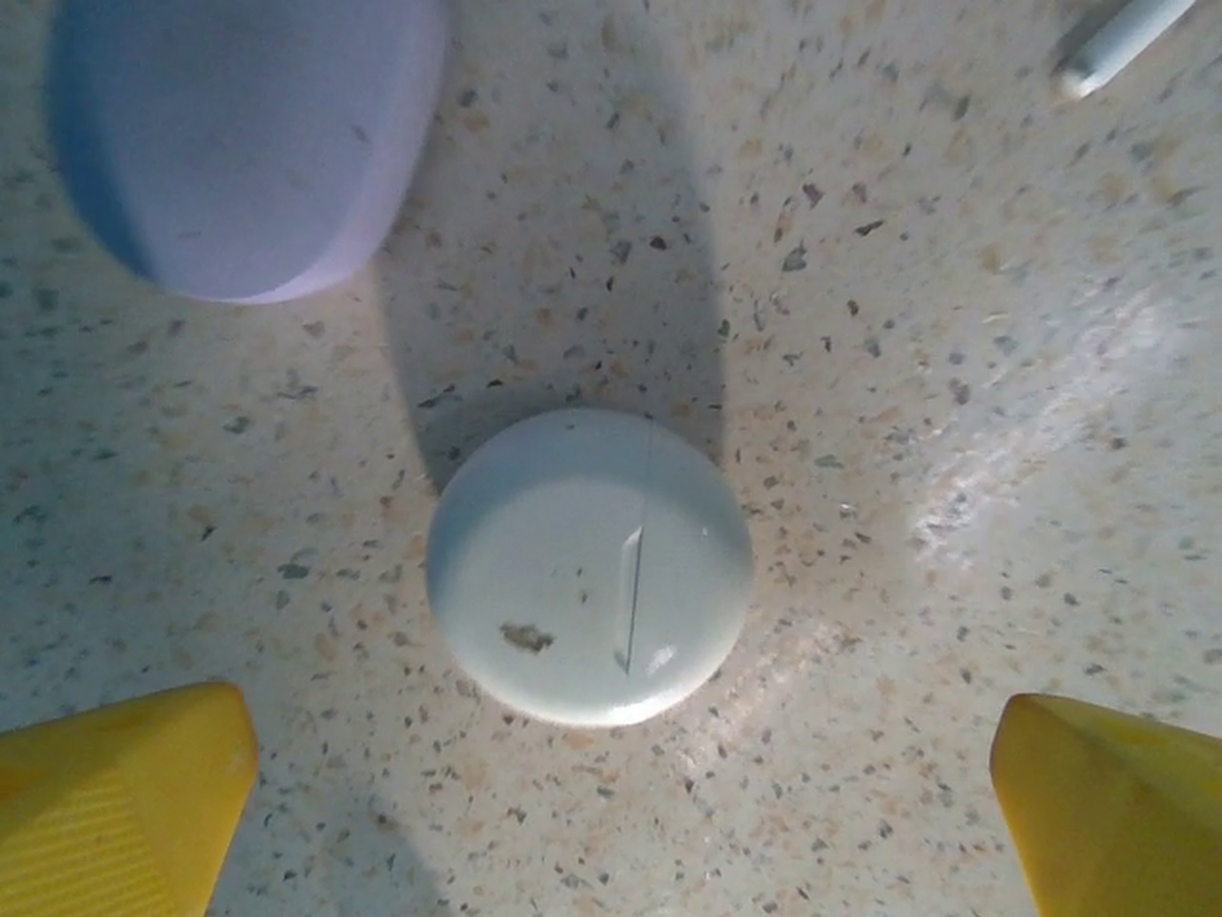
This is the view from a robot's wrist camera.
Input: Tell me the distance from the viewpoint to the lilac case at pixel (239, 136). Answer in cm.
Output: Looks like 8.7 centimeters.
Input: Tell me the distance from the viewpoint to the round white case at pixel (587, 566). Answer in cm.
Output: Looks like 10.3 centimeters.
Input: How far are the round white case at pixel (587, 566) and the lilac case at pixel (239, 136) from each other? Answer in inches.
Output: Just about 2.7 inches.
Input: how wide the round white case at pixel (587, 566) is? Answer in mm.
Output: My estimate is 47 millimeters.
